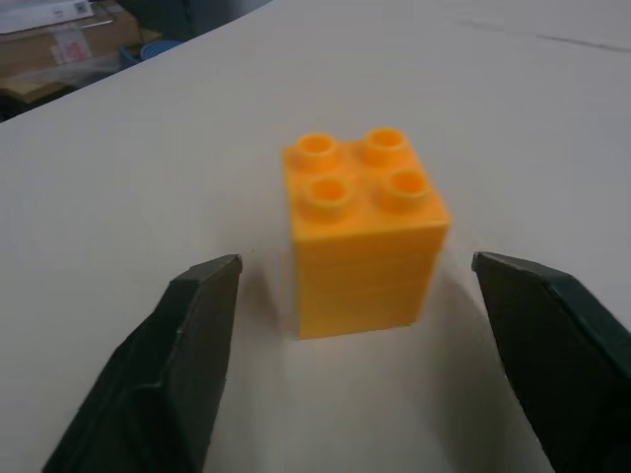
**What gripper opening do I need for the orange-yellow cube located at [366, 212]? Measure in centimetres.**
3.1

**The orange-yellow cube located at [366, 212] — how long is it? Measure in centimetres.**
4.8

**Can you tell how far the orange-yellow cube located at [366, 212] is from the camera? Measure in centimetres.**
8.0

